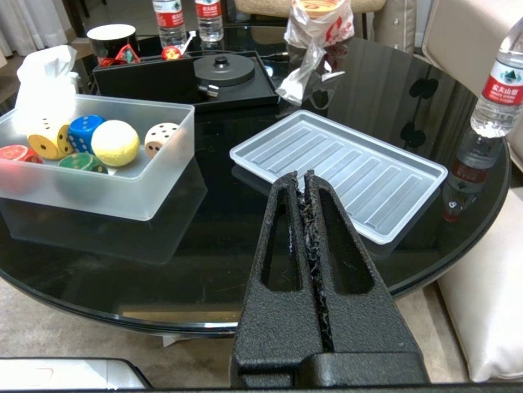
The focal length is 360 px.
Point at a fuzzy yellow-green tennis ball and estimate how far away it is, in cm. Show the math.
Pixel: (114, 138)
Edges: (98, 126), (132, 160)
Span in the image = √((132 - 98)² + (160 - 126)²) = 48 px
Physical span ≈ 6.5 cm
Distance = focal length × physical span / span in the image = 360 × 6.5 / 48 = 48.8 cm
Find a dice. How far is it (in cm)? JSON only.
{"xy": [83, 126], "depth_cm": 50.7}
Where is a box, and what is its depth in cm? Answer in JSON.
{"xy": [124, 194], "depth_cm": 40.0}
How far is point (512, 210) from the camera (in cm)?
84.1
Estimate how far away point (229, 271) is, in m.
0.389
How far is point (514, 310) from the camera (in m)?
0.667
